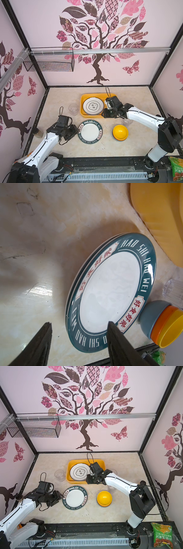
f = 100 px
In order to align with the green-rimmed plate @ (110, 292), should the arm translate left or right?
Right
Looking down the gripper's axis, how far ahead of the tips is the green-rimmed plate @ (110, 292)? Report lengths in cm.
~8.3 cm
